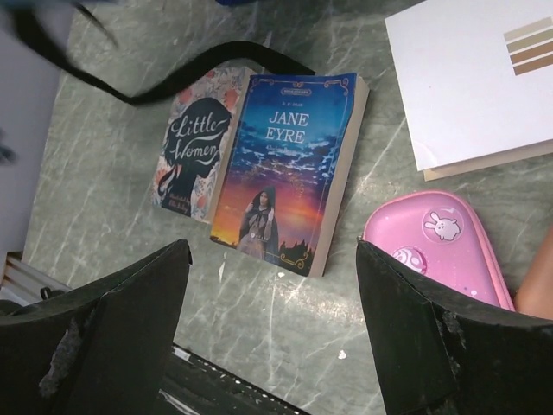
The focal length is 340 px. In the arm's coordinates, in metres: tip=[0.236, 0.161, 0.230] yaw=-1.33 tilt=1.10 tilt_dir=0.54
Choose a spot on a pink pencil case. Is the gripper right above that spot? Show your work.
Pink pencil case: at (429, 229)
Where the gripper would land: (390, 253)
Error right in the image ~ 0.042 m
Error up in the image ~ 0.019 m
Image right, in the arm's axes = (cos(yaw), sin(yaw)) = (cos(-1.33), sin(-1.33)) = (0.238, -0.971)
Image up, in the arm's axes = (-sin(yaw), cos(yaw)) = (0.971, 0.238)
Move = error right * image right + error up * image up = 0.042 * (0.238, -0.971) + 0.019 * (0.971, 0.238) = (0.028, -0.036) m
New position = tip + move = (0.236, 0.161) + (0.028, -0.036) = (0.264, 0.125) m
Length of the move = sqrt(0.028**2 + (-0.036)**2) = 0.046 m
Lined up (within 0.02 m)? 0.046 >= 0.02, so no
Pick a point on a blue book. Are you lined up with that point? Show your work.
Blue book: at (281, 186)
Where the gripper would land: (390, 253)
Error right in the image ~ -0.108 m
Error up in the image ~ 0.072 m
Image right, in the arm's axes = (cos(yaw), sin(yaw)) = (cos(-1.33), sin(-1.33)) = (0.238, -0.971)
Image up, in the arm's axes = (-sin(yaw), cos(yaw)) = (0.971, 0.238)
Move = error right * image right + error up * image up = -0.108 * (0.238, -0.971) + 0.072 * (0.971, 0.238) = (0.044, 0.122) m
New position = tip + move = (0.236, 0.161) + (0.044, 0.122) = (0.280, 0.283) m
Length of the move = sqrt(0.044**2 + 0.122**2) = 0.130 m
Lined up (within 0.02 m)? 0.130 >= 0.02, so no
